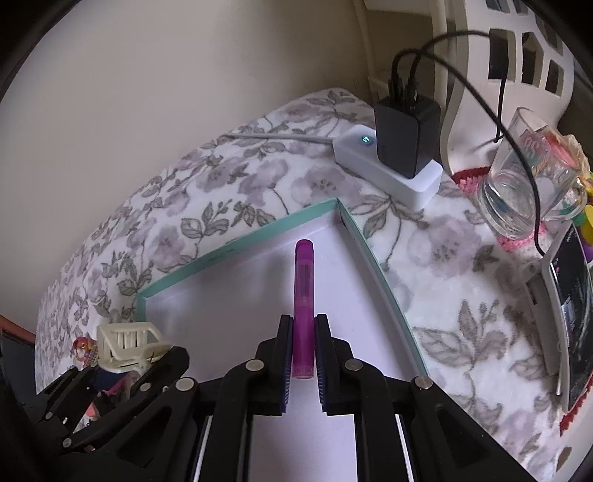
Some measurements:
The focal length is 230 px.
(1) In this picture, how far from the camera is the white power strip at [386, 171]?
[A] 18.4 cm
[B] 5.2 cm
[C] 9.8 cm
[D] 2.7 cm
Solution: A
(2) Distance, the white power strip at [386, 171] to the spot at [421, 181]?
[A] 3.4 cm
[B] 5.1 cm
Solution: A
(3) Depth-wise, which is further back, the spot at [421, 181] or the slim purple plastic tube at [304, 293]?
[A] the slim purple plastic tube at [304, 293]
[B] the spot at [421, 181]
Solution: B
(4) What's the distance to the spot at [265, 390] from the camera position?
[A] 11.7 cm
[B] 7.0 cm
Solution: B
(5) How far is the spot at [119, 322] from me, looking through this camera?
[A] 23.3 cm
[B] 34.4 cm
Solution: A
